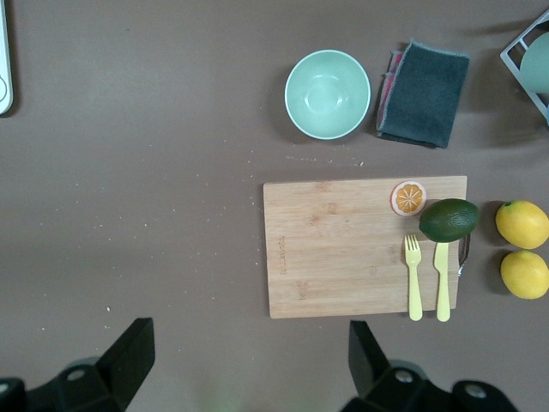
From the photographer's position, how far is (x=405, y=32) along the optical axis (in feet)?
1.627

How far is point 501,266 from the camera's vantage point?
1.890ft

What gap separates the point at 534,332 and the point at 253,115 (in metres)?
0.641

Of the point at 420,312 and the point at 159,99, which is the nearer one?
the point at 159,99

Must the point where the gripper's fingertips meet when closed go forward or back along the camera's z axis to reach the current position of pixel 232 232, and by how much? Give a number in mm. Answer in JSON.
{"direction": "forward", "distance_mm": 395}

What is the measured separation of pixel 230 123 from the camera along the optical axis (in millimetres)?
521

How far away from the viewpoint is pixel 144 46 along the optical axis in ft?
1.625

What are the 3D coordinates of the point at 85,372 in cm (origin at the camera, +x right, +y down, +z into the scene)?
(-6.3, 5.4, 10.8)

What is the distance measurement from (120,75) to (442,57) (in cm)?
48.6

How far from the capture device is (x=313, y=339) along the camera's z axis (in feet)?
1.984

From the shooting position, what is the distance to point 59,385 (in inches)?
3.95

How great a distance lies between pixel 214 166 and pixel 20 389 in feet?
1.466

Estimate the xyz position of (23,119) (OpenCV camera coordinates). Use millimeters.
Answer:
(-397, -137, 515)

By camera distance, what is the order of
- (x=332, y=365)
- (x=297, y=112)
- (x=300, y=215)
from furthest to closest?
1. (x=332, y=365)
2. (x=300, y=215)
3. (x=297, y=112)

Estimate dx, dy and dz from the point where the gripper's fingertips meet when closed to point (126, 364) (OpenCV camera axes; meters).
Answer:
(-0.045, -0.002, -0.042)

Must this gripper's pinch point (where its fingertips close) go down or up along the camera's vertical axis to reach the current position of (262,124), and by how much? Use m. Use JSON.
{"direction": "up", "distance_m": 0.191}

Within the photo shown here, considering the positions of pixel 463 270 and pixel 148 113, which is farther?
pixel 463 270

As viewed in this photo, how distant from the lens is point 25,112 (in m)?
0.513

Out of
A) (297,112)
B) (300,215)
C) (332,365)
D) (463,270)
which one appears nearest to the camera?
(297,112)

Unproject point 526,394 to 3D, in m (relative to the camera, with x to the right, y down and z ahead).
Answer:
(0.480, 0.359, 0.634)

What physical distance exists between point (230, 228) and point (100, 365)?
17.47 inches

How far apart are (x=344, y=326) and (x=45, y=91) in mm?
628

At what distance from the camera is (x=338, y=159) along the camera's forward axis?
1.754ft

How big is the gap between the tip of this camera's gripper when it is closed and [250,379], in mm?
532

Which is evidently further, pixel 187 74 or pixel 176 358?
pixel 176 358

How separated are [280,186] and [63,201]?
1.183 feet

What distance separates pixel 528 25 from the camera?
19.54 inches
